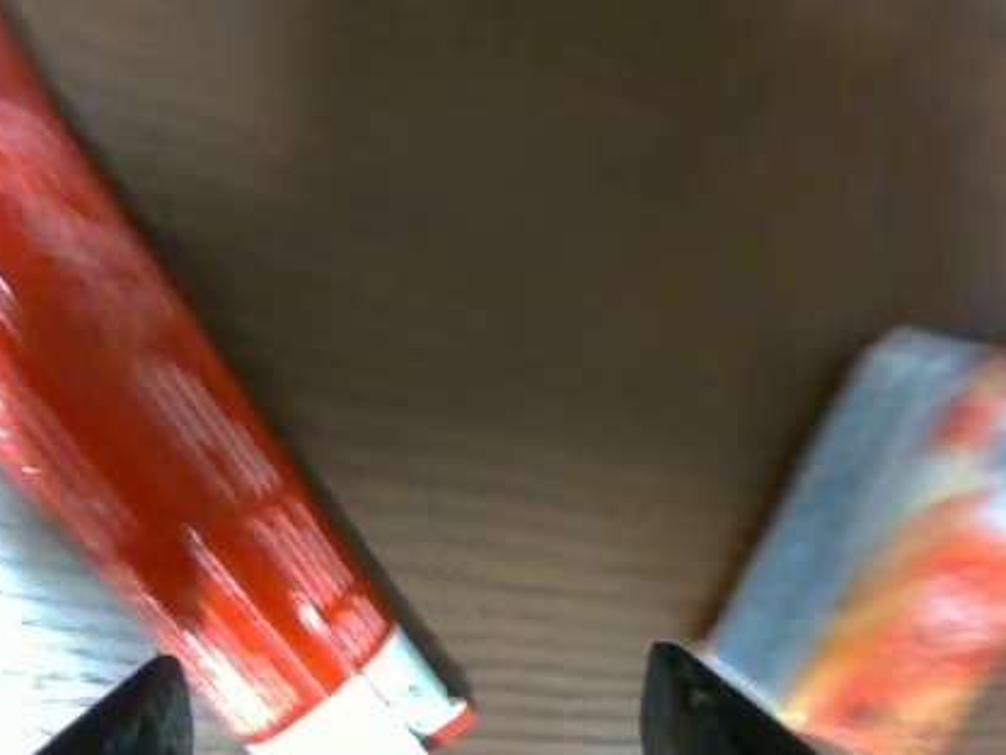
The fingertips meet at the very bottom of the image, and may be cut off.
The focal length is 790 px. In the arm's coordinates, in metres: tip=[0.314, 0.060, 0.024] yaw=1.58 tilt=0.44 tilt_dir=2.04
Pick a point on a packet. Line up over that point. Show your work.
Packet: pixel (895, 579)
Spot straight below the gripper: (332, 623)
Gap right in the picture ≈ 0.101 m
Gap up in the picture ≈ -0.002 m
Picture right, in the arm's axes = (cos(yaw), sin(yaw)) = (cos(1.58), sin(1.58)) = (-0.009, 1.000)
Picture up, in the arm's axes = (-sin(yaw), cos(yaw)) = (-1.000, -0.009)
Move = gap right × picture right + gap up × picture up = 0.101 × (-0.009, 1.000) + (-0.002) × (-1.000, -0.009) = (0.001, 0.101) m
Goal = tip + move = (0.314, 0.060) + (0.001, 0.101) = (0.315, 0.161) m
Length of the move = √(0.001² + 0.101²) = 0.101 m
Lined up to begin with (within 0.02 m)? 0.101 ≥ 0.02, so no
